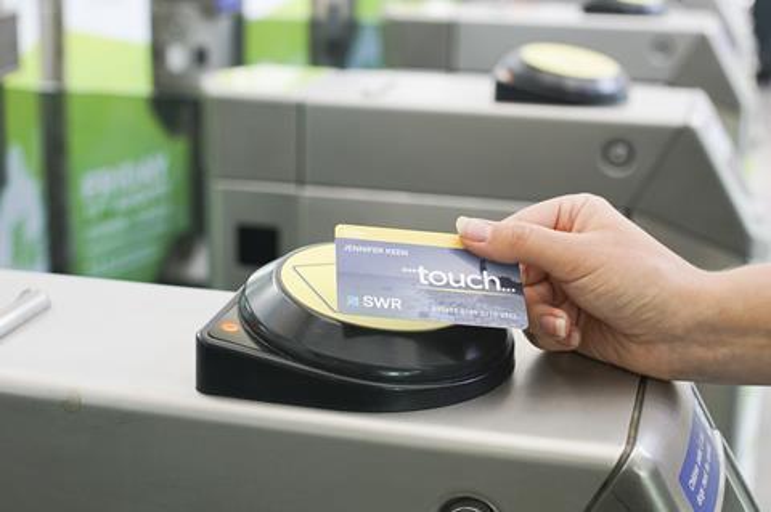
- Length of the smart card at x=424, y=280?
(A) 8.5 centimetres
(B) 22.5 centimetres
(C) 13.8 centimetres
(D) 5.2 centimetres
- (A)
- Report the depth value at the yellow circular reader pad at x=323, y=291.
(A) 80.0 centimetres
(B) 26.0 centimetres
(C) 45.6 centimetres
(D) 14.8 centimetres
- (A)
